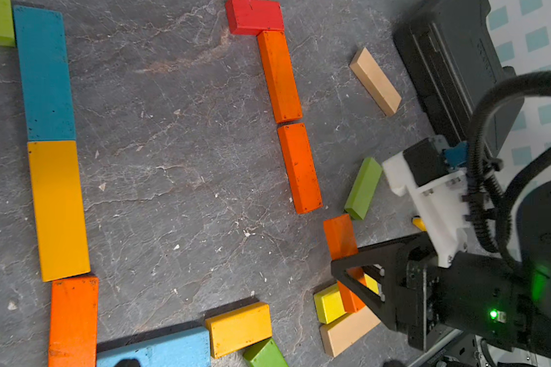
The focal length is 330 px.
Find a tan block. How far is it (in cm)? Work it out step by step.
Position in the image: (375, 82)
Edges: (355, 53), (396, 112)
Size in the image = sqrt((396 - 355)^2 + (112 - 53)^2) = 72 px
Actual size: about 9.6 cm
Depth = focal length * actual size / size in the image = 330 * 9.6 / 72 = 44.0 cm
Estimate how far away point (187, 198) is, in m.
0.29
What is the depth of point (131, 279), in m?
0.26
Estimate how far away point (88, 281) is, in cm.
23.3
